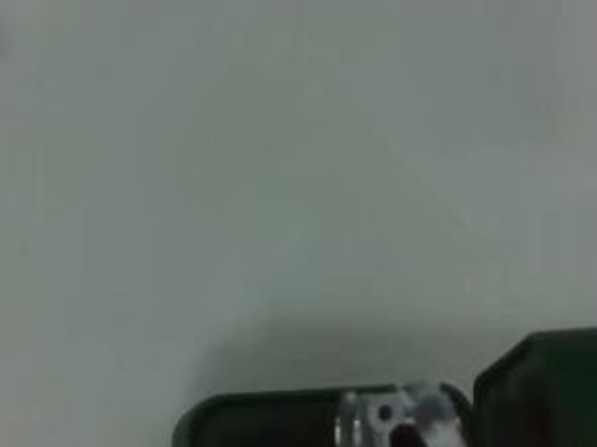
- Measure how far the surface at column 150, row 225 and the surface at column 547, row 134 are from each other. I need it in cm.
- The surface at column 150, row 225 and the surface at column 547, row 134 sit about 10.6 centimetres from each other.
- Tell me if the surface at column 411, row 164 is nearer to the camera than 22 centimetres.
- no
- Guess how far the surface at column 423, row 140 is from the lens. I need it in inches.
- The camera sees the surface at column 423, row 140 at a depth of 11.7 inches.
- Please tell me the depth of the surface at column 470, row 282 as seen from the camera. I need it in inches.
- In this image, the depth of the surface at column 470, row 282 is roughly 11.4 inches.
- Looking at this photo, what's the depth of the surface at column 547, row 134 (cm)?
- From the viewpoint of this photo, the surface at column 547, row 134 is 30.9 centimetres away.
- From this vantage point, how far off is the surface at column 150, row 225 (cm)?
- From the lens, the surface at column 150, row 225 is about 26.7 centimetres away.
